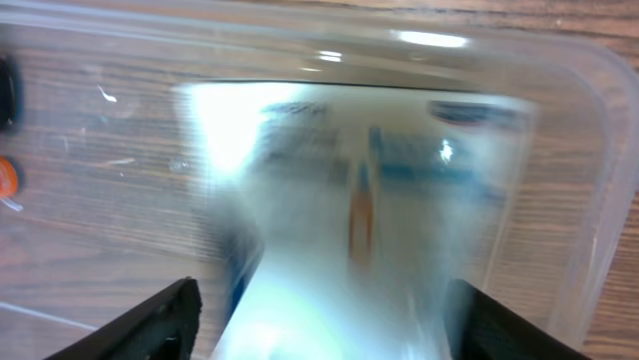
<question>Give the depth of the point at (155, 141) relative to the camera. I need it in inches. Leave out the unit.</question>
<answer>7.5</answer>
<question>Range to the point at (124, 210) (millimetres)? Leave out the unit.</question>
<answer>206</answer>
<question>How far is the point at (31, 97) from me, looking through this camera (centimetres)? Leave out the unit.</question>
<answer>20.0</answer>
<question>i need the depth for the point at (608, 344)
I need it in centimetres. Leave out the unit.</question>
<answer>17.0</answer>
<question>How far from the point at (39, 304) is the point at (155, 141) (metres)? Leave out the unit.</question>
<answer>0.165</answer>
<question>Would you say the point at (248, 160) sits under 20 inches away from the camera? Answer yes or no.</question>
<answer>Yes</answer>
